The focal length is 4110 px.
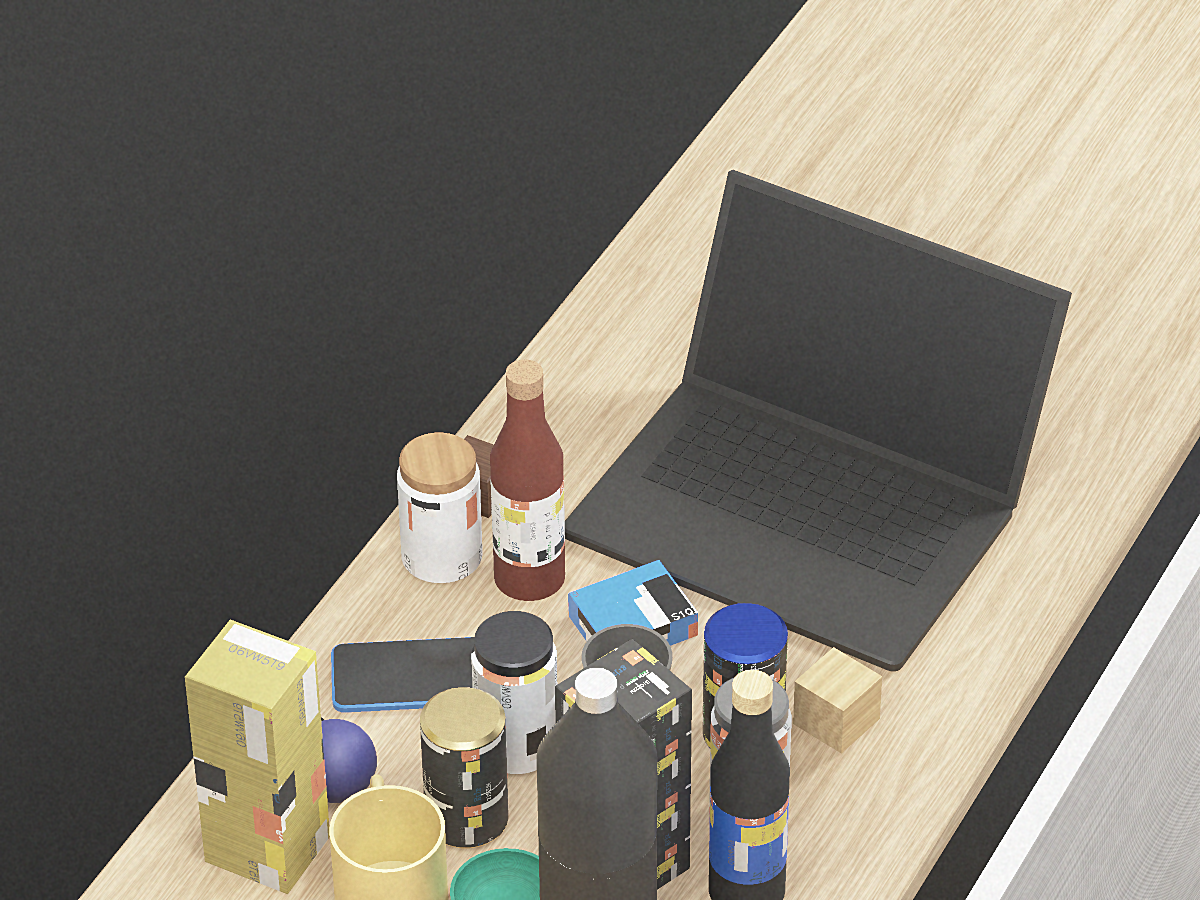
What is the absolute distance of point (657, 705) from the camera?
3064mm

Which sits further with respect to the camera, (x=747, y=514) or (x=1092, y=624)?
(x=1092, y=624)

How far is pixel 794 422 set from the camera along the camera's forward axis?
3.571 metres

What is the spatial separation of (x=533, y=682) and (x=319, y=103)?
2.020m

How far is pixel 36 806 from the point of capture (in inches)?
168.12

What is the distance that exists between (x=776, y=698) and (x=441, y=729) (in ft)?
0.849

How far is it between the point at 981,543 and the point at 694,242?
0.469m

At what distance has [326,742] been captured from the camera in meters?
3.229

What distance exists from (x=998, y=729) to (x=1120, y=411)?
1.313ft

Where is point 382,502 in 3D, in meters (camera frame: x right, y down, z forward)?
(-0.243, 0.059, 4.597)

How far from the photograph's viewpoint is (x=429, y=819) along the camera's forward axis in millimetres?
3166

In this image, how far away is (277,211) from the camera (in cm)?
496.6

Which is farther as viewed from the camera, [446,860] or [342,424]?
[342,424]

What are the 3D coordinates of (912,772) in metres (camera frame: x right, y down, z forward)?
(0.250, 0.258, 3.290)

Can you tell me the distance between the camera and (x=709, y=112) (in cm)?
510.0

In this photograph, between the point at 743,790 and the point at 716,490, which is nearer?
the point at 743,790

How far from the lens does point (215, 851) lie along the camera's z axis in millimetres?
3209
